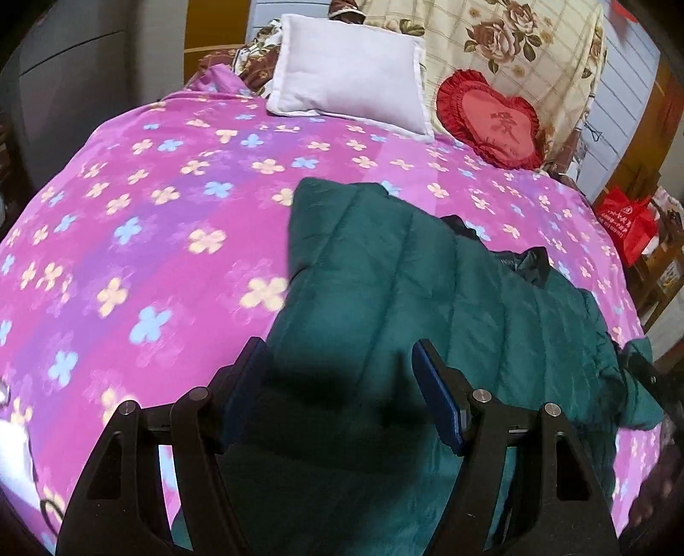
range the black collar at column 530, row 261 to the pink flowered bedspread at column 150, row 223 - 47 centimeters
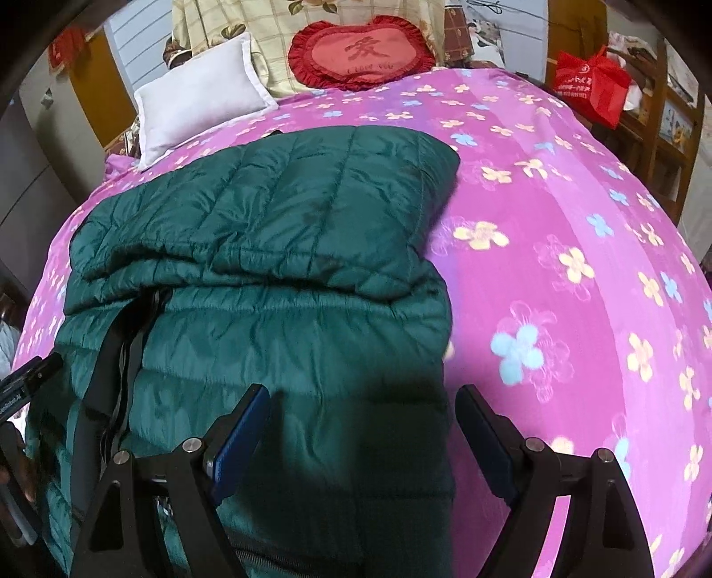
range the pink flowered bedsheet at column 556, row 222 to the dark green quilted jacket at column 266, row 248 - 25 centimeters
